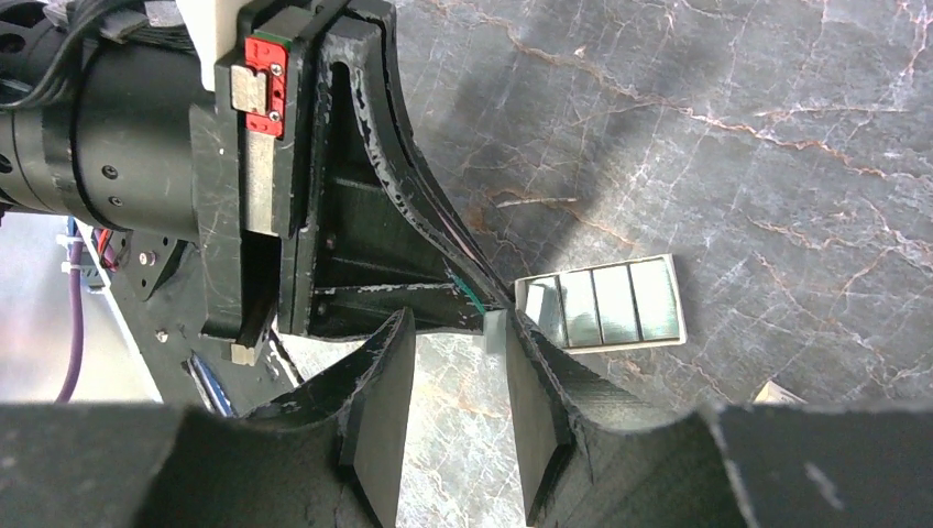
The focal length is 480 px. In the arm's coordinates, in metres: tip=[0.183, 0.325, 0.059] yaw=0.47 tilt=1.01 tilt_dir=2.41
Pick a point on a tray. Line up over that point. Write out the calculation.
Tray: pixel (677, 330)
Going straight down, the gripper lands at: (522, 309)
Error right in the image ≈ 0.058 m
Error up in the image ≈ -0.006 m
Image right, in the arm's axes = (cos(yaw), sin(yaw)) = (cos(0.47), sin(0.47)) = (0.892, 0.453)
Image up, in the arm's axes = (-sin(yaw), cos(yaw)) = (-0.453, 0.892)
Move = error right × image right + error up × image up = 0.058 × (0.892, 0.453) + (-0.006) × (-0.453, 0.892) = (0.054, 0.021) m
Target = tip + move = (0.183, 0.325) + (0.054, 0.021) = (0.237, 0.346) m
Length of the move = √(0.054² + 0.021²) = 0.058 m
Lined up already (within 0.02 m)? 0.058 ≥ 0.02, so no
